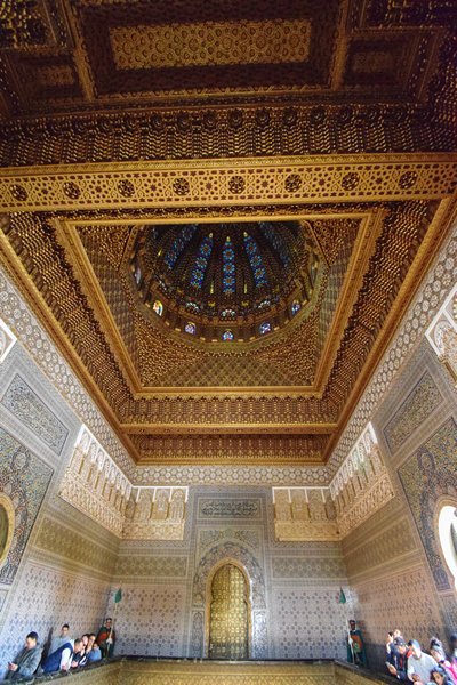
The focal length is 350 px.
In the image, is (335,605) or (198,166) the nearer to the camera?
(198,166)

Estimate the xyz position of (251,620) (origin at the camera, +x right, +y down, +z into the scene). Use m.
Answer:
(0.41, 4.90, 6.14)

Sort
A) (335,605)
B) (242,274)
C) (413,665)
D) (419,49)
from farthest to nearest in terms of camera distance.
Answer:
(242,274) → (335,605) → (413,665) → (419,49)

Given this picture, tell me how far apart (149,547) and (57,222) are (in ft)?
20.2

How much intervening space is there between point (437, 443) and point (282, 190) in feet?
9.67

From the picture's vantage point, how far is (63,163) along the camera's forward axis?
10.3 ft

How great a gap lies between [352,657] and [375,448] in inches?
135

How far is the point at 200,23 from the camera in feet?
9.43

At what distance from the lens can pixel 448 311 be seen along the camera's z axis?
326cm

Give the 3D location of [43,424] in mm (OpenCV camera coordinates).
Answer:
(-2317, 1026, 4379)

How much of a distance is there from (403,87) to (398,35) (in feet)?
1.32

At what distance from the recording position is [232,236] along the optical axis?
31.1 feet

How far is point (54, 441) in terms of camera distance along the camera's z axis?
4.62 m

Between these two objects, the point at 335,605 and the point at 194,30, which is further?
the point at 335,605

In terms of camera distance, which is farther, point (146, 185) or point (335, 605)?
point (335, 605)

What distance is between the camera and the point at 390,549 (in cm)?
465

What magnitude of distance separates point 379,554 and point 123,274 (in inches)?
225

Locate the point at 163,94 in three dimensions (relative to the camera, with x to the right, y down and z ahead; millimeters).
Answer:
(-590, -2272, 3189)

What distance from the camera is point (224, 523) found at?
7.07 m

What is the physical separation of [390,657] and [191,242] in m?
8.55

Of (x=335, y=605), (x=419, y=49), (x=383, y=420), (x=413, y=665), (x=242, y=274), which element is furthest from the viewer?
(x=242, y=274)

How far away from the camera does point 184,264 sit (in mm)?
8758

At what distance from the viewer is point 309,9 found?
9.07ft
